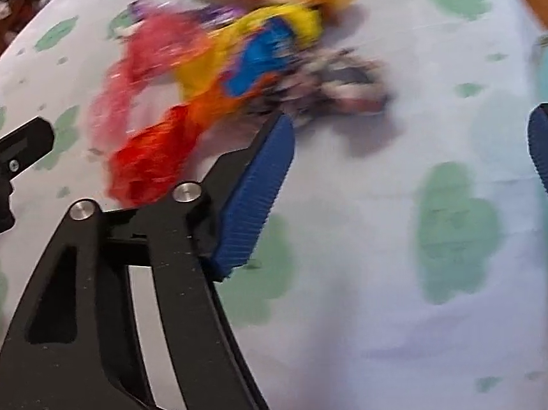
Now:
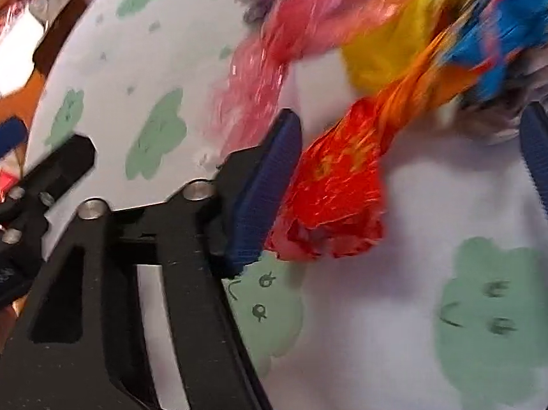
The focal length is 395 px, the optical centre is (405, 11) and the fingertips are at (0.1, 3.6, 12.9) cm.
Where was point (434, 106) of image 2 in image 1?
[225, 113]
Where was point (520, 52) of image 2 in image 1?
[269, 75]
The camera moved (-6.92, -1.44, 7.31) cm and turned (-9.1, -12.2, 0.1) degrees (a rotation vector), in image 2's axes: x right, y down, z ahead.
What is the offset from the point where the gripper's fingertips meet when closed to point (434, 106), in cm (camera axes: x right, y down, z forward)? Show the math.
In image 1: (225, 113)
Lens distortion: too large to triangulate
Depth: about 14.9 cm
Right of the camera = (x - centre x) * depth / focal length = (434 - 405) * 14.9 / 395 = 1.1 cm
Down from the camera = (y - centre y) * depth / focal length = (106 - 11) * 14.9 / 395 = 3.6 cm
Offset = (right, down, depth) - fingertips = (1.1, 3.6, 14.9) - (0.1, 3.6, 12.9) = (1.0, 0.0, 2.0) cm
Between the fingers? no
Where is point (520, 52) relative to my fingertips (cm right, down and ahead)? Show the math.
In image 1: (269, 75)
Lens distortion: small
Corrected for the turn = (269, 75) rotated by (9.1, 12.2, -0.1) degrees = (359, 10)
Disparity in x = 359 - 520 = -161 px
Pixels from centre = 359 - 405 = -46 px
Depth = (focal length * move right - pixels from centre * move ahead) / disparity = (395 * (-6.92) - (-46) * 7.31) / (-161) = (-2733.4 - (-336.26)) / (-161) = -2397.14 / (-161) = 14.9 cm
Right of the camera = (x - centre x) * depth / focal length = (520 - 405) * 14.9 / 395 = 4.3 cm
Down from the camera = (y - centre y) * depth / focal length = (52 - 11) * 14.9 / 395 = 1.5 cm
Offset = (right, down, depth) - fingertips = (4.3, 1.5, 14.9) - (0.1, 3.6, 12.9) = (4.2, -2.1, 2.0) cm
Between the fingers? no
